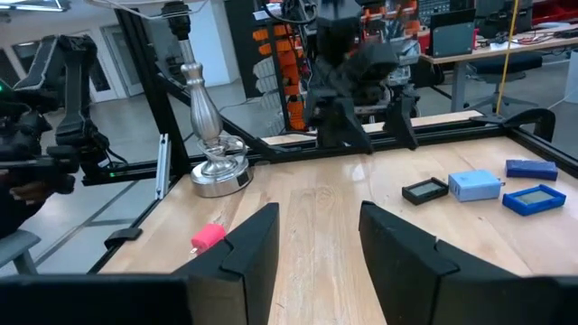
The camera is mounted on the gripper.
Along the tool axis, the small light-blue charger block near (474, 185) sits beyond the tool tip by 0.27 metres.
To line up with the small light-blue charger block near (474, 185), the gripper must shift right.
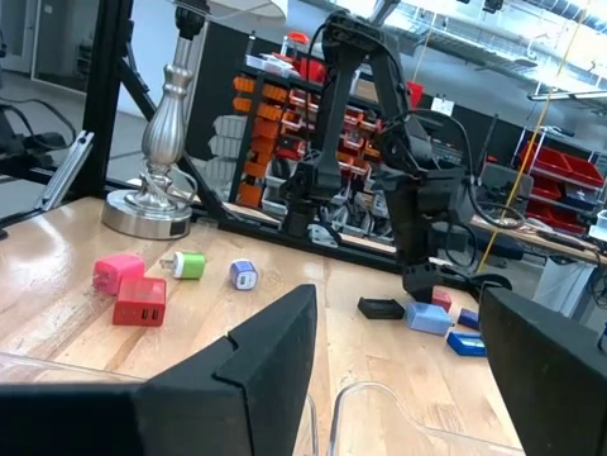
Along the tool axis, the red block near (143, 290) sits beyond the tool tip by 0.26 metres.
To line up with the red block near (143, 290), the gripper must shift left.
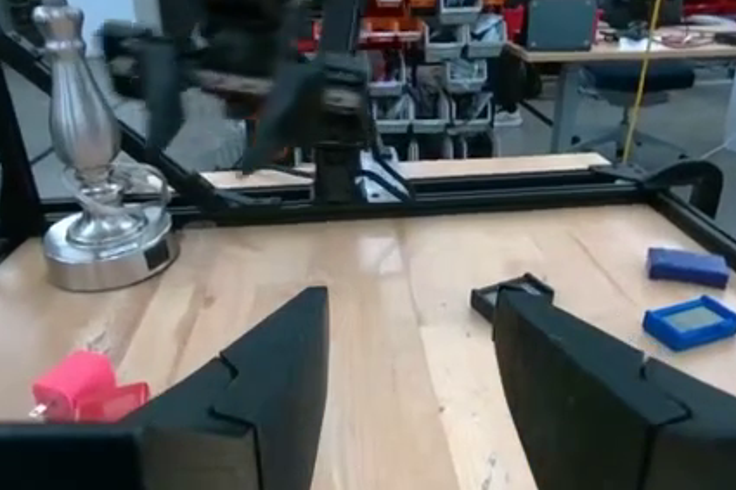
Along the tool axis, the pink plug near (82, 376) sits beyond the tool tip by 0.20 metres.
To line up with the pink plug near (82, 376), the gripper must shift left.
